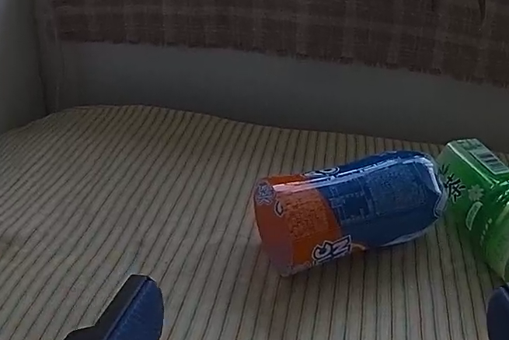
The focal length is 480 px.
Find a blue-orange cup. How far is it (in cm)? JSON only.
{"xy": [350, 211], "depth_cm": 29.7}
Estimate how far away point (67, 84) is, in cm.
52.7
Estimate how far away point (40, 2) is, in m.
0.473
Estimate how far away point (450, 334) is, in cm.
27.9
